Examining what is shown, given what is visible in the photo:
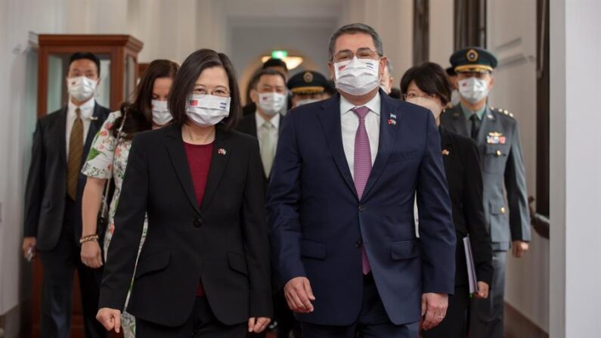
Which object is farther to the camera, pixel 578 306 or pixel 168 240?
pixel 578 306

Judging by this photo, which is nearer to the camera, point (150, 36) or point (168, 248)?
point (168, 248)

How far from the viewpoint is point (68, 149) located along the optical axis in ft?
16.0

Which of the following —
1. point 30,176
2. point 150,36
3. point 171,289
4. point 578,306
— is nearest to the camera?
point 171,289

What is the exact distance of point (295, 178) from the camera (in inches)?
114

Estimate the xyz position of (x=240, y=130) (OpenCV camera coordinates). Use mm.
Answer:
(-379, -241, 5410)

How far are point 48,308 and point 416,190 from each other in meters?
2.64

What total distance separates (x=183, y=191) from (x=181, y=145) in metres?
0.17

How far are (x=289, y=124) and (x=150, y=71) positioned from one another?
98 cm

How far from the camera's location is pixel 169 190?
283 centimetres

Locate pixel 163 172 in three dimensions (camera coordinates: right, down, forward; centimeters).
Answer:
(-45, 1, 285)

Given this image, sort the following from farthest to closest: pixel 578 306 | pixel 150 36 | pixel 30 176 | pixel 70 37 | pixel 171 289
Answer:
pixel 150 36 > pixel 70 37 > pixel 30 176 > pixel 578 306 > pixel 171 289

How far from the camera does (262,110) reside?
5.49 metres

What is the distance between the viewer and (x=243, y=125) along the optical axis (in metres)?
5.47

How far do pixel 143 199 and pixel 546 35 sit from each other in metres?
3.33

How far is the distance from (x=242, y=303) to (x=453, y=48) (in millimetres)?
5158

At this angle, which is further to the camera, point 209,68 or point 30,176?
point 30,176

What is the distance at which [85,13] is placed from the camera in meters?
6.54

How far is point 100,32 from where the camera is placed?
6.63m

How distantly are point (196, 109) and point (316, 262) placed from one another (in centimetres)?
65

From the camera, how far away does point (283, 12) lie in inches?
302

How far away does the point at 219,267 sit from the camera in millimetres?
2832

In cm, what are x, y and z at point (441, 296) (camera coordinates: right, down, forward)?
(46, 42, 283)
